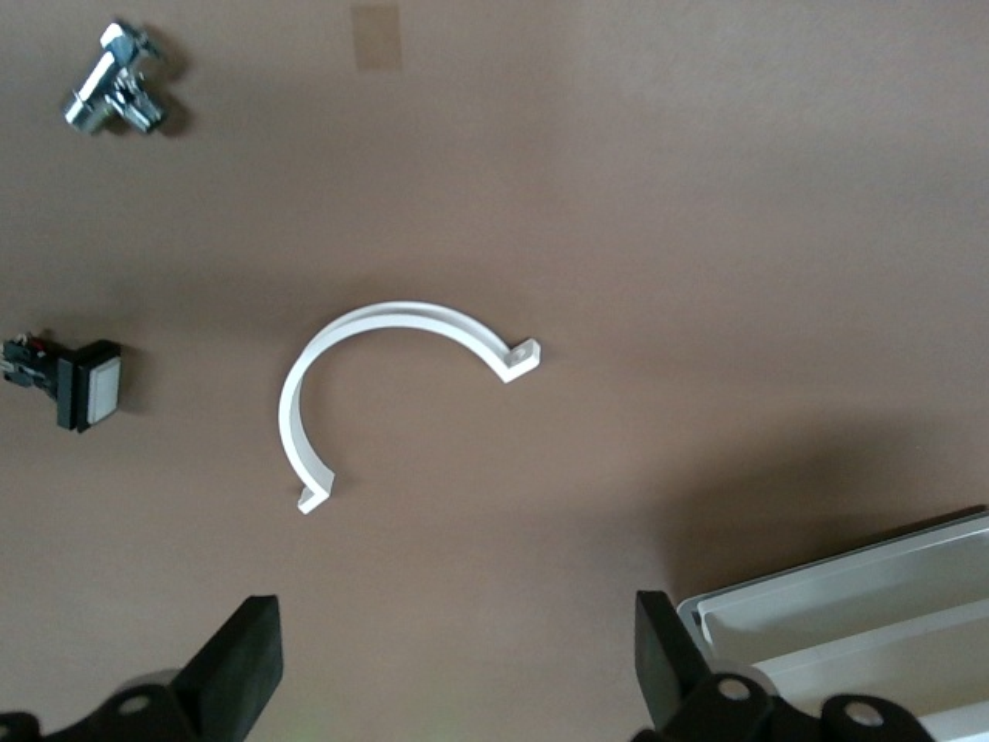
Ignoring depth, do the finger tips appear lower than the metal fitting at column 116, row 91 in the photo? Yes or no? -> Yes
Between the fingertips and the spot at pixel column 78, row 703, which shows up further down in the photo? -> The spot at pixel column 78, row 703
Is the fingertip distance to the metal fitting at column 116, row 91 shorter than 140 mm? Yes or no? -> No
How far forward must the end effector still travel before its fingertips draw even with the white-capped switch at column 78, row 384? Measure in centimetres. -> 18.9 cm
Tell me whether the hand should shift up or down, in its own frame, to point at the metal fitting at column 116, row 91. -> Up
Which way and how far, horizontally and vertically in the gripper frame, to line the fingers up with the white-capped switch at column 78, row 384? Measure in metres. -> Left by 0.238 m, then up by 0.042 m
